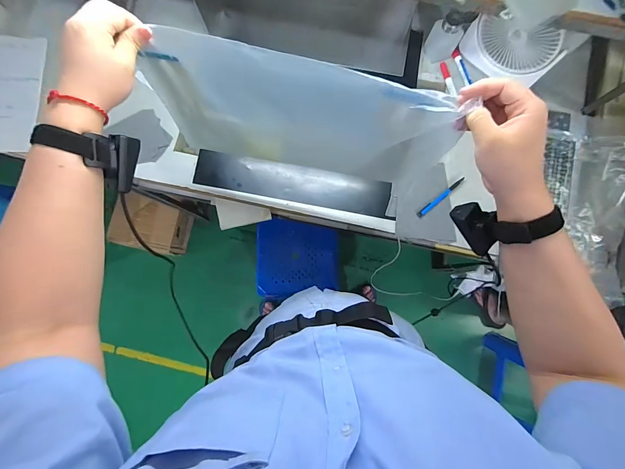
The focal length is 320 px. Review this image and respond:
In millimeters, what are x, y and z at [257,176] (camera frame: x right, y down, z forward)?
(-129, -136, 741)

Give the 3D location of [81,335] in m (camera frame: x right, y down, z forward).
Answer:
(-0.223, 0.097, 0.304)

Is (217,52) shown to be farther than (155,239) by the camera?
No

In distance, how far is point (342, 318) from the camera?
0.443m

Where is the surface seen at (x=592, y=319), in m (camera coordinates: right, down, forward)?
(0.293, 0.089, 0.331)

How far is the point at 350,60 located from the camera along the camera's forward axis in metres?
0.788

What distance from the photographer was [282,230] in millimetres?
1086

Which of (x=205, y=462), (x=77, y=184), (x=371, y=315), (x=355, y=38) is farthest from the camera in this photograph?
(x=355, y=38)

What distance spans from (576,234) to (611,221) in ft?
0.282

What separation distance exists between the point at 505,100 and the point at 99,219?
0.449 m

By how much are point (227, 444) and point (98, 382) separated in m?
0.129

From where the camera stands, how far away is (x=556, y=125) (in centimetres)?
74.7

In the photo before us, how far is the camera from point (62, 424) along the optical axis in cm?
21.6

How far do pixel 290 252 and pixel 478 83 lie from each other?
833mm

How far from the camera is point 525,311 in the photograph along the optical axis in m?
0.377

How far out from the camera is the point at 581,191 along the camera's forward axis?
29.46 inches

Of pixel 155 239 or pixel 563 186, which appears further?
pixel 155 239

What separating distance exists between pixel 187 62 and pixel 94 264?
10.78 inches

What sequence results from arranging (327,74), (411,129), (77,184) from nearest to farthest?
(77,184) < (327,74) < (411,129)

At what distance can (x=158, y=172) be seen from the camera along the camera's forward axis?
744mm

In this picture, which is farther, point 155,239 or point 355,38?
point 155,239

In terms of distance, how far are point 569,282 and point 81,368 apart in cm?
46.6

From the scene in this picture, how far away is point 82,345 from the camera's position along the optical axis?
0.995 feet
